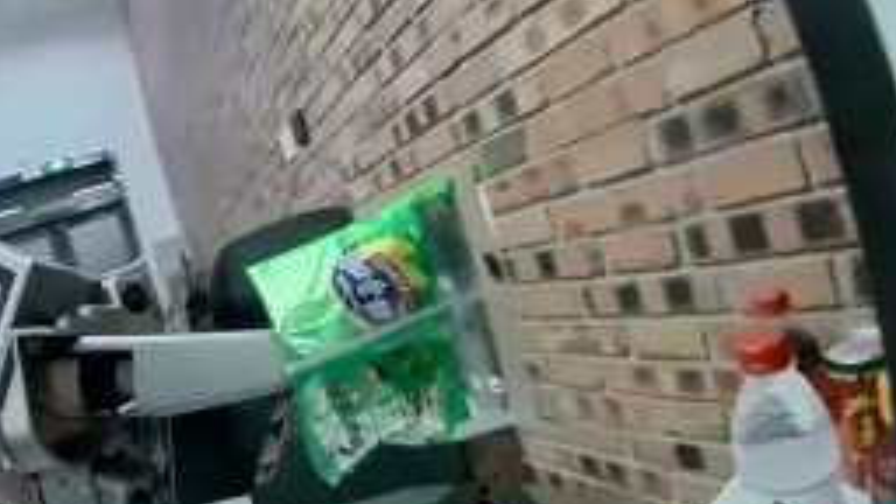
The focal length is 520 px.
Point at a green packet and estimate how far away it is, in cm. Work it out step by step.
Pixel: (358, 306)
Endpoints: (350, 230), (415, 441)
Size in the image = √((415 − 350)² + (441 − 230)²) = 221 px
True size ≈ 8.1 cm
Distance from the camera = focal length × true size ÷ size in the image = 520 × 8.1 ÷ 221 = 19.1 cm
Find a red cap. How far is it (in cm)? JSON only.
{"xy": [761, 348], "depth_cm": 26.5}
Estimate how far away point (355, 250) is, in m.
0.188
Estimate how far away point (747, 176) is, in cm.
49.1
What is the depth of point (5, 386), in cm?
16.7
